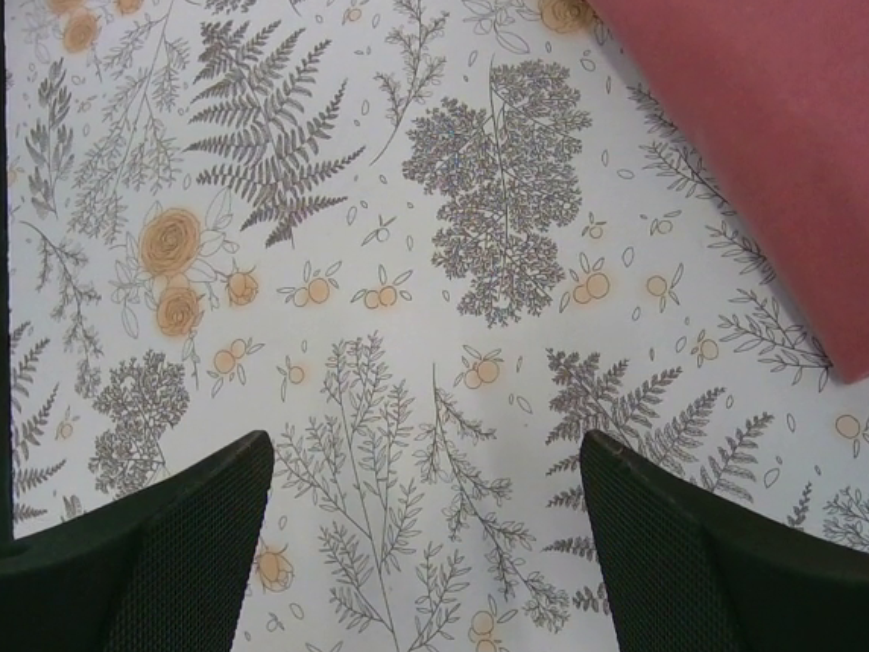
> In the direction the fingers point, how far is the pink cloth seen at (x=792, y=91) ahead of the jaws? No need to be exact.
13 cm more.
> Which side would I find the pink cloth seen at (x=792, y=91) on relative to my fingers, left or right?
Right, no doubt.
